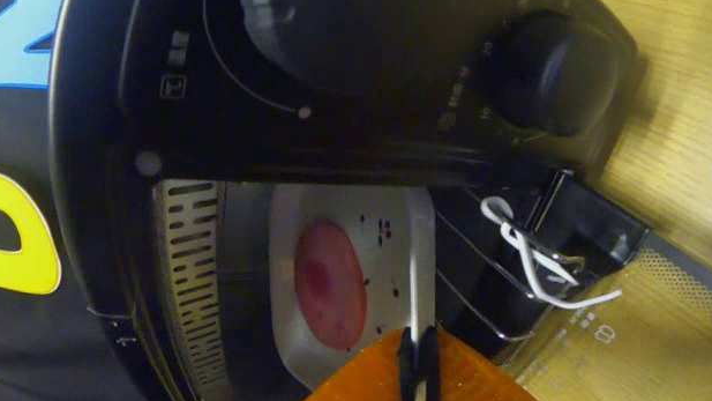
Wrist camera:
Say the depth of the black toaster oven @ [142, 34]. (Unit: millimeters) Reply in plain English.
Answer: Roughly 55 mm from the viewpoint.
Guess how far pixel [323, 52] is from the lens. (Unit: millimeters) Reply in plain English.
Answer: It's 63 mm away.
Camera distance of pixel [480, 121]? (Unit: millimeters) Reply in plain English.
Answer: The camera is 95 mm from pixel [480, 121].
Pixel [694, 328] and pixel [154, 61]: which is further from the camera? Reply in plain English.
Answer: Pixel [694, 328] is more distant.
